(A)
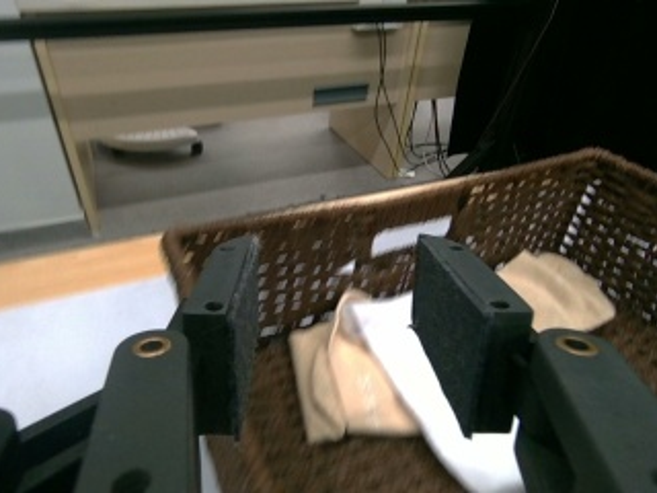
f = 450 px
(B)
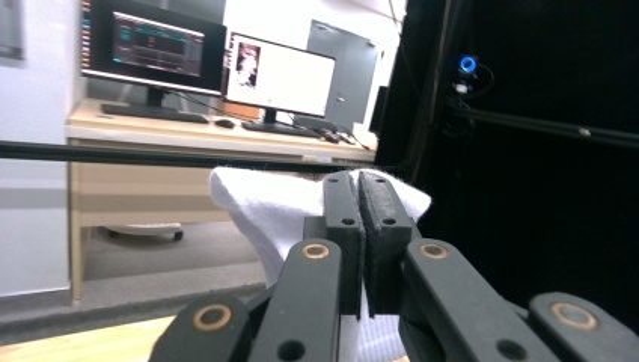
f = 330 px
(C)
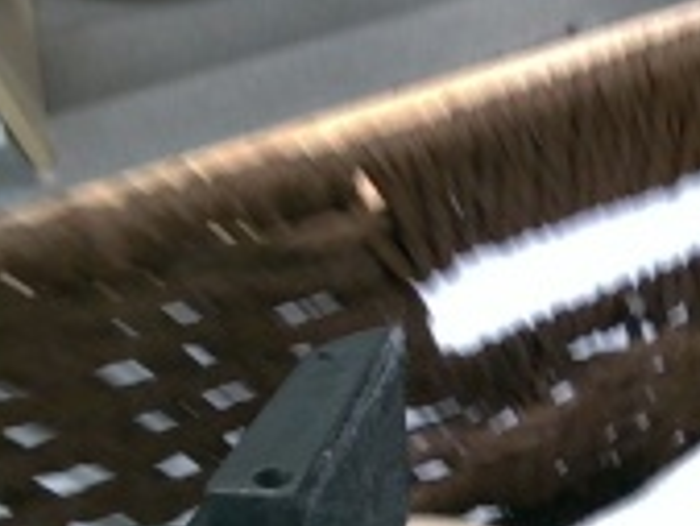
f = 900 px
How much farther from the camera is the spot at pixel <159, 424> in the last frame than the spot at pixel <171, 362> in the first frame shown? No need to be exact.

85 millimetres

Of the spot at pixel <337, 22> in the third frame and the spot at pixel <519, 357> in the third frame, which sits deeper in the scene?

the spot at pixel <337, 22> in the third frame

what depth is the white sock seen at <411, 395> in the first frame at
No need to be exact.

294 millimetres

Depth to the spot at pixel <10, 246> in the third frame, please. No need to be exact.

126 millimetres

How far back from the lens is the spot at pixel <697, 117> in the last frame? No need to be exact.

138 millimetres

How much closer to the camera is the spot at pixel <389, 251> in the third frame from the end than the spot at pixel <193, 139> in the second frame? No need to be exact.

970 millimetres

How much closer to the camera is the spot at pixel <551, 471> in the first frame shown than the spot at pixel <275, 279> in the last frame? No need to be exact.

70 millimetres

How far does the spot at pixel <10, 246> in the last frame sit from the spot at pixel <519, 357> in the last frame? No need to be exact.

81 millimetres

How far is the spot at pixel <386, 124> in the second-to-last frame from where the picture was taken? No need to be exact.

1577 millimetres

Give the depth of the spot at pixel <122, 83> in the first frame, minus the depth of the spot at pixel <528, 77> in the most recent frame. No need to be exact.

1109 millimetres

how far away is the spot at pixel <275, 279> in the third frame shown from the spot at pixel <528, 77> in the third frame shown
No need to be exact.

47 millimetres

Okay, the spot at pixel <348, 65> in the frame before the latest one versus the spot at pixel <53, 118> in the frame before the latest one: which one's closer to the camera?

the spot at pixel <53, 118> in the frame before the latest one

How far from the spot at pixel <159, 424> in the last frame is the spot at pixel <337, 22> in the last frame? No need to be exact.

1498 millimetres

